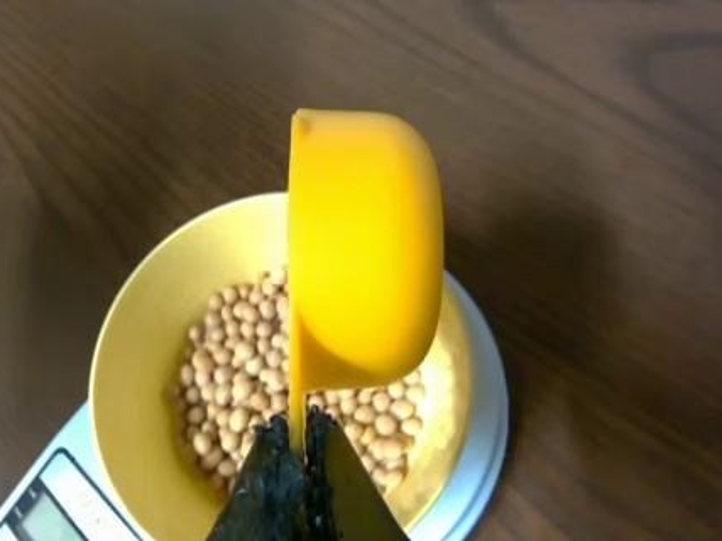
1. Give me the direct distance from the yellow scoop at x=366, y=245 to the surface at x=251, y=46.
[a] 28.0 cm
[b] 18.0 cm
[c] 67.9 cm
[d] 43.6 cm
a
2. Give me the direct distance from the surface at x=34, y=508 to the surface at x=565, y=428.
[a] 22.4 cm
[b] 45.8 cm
a
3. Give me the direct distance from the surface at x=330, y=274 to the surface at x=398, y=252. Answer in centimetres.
1.2 cm
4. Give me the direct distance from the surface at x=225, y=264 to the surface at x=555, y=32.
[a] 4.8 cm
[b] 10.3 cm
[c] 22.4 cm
c
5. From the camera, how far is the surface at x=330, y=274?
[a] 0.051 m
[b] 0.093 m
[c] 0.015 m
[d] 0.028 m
b
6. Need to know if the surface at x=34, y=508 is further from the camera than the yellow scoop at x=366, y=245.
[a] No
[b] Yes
b
